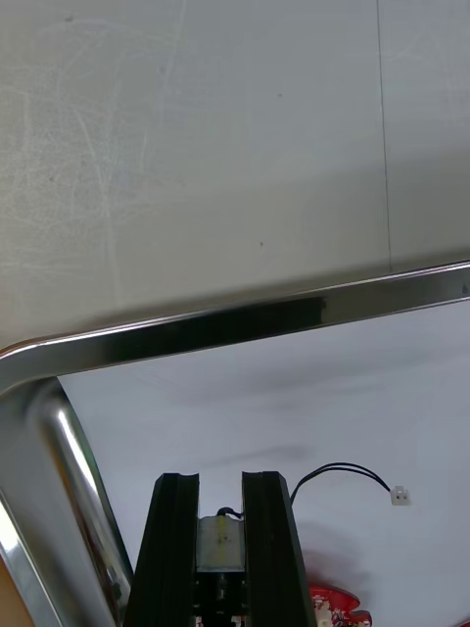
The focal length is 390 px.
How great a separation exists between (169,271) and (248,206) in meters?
0.04

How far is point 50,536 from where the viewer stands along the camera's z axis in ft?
0.46

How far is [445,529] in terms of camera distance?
0.17m

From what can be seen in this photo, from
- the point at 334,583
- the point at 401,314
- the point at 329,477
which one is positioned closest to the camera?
the point at 401,314

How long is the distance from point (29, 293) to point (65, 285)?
0.51 inches

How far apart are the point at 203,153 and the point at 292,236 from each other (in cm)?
4.0

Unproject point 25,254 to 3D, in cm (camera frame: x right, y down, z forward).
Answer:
(-6.9, -1.7, 13.1)

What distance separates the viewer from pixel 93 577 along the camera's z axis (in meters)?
0.16

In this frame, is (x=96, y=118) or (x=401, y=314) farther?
(x=401, y=314)

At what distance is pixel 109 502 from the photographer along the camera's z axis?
0.16 meters

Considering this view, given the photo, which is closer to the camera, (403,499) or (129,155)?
(129,155)

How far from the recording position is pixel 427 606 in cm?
19.2

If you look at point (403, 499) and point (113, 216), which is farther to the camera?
point (403, 499)

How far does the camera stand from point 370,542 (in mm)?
176

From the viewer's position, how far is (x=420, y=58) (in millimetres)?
117

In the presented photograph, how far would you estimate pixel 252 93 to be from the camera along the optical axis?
0.12 meters

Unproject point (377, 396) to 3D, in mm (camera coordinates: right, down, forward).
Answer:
(60, 36, 151)

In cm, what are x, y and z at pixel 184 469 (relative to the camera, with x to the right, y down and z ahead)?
(-1.7, 6.8, 15.8)

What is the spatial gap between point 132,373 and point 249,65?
0.11 m

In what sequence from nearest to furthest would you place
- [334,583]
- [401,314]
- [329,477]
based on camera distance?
[401,314]
[329,477]
[334,583]

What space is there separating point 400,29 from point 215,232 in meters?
0.08

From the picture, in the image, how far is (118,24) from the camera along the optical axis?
111mm

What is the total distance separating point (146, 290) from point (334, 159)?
78 millimetres
